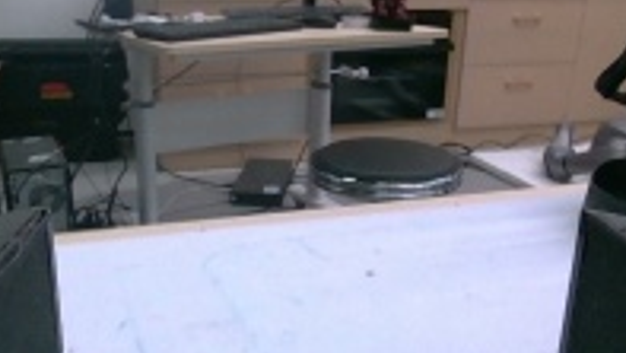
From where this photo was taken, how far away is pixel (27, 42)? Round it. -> Measured from the camera, pixel (27, 42) is 251 centimetres away.
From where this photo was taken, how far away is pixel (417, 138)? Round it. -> Measured from the camera, pixel (417, 138) is 302 centimetres away.
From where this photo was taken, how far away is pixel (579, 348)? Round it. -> Measured from the camera, pixel (579, 348) is 11 centimetres away.
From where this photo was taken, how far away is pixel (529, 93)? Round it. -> Measured from the camera, pixel (529, 93) is 319 centimetres away.
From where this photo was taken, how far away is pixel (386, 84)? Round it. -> Measured from the camera, pixel (386, 84) is 289 centimetres away.
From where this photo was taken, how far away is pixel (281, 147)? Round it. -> Measured from the camera, pixel (281, 147) is 272 centimetres away.
